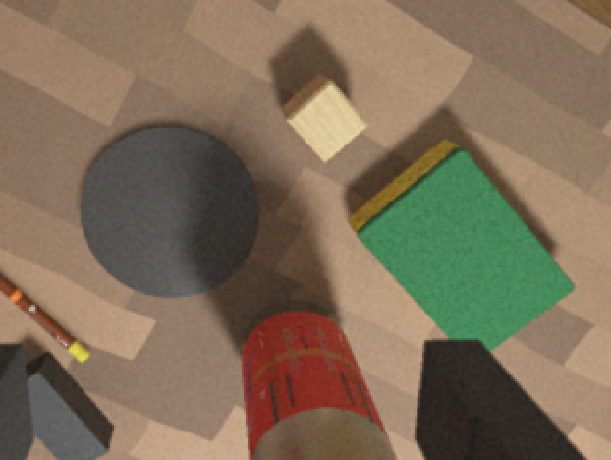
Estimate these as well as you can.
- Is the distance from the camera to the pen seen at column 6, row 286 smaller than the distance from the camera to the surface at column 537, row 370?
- yep
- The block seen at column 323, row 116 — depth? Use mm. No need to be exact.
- 286 mm
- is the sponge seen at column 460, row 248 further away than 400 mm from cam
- nope
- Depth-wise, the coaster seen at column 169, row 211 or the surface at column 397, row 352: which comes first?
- the coaster seen at column 169, row 211
